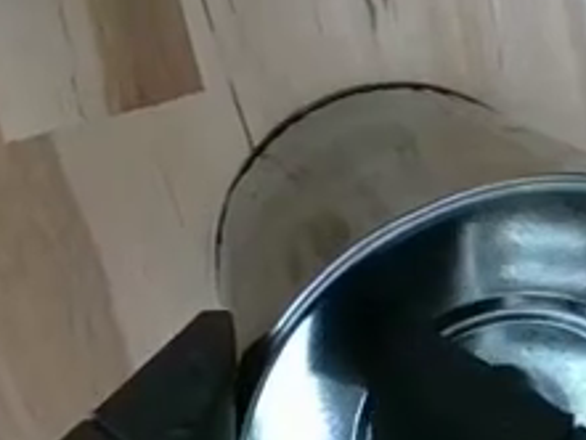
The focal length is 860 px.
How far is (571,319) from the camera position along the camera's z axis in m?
0.11

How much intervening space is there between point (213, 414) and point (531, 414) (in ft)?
0.09

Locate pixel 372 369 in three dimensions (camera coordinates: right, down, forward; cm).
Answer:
(0.9, 1.8, 10.2)

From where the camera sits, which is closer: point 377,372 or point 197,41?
point 377,372

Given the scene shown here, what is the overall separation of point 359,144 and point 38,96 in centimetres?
7.7

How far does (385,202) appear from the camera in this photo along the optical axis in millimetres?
104

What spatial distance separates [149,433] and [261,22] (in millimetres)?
124

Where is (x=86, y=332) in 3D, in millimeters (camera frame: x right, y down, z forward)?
(-49, 26, 199)

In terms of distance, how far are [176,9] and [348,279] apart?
3.84 inches

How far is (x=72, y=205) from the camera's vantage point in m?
0.19

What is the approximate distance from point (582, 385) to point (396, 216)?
3.6cm

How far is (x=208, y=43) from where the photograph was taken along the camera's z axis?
0.596ft

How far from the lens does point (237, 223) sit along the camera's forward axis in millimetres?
171

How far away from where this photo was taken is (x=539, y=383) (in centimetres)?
11.1

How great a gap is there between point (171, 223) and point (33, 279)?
35mm

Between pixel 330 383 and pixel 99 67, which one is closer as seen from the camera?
pixel 330 383

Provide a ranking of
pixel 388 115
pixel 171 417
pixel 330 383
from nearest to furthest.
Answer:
pixel 171 417, pixel 330 383, pixel 388 115

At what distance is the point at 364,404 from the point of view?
106 millimetres

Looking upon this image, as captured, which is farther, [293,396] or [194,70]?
[194,70]

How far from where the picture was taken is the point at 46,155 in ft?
0.61

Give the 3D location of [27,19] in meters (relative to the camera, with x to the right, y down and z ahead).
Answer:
(-0.056, -0.042, 0.176)

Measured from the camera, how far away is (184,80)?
184 mm

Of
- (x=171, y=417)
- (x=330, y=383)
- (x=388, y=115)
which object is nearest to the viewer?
(x=171, y=417)
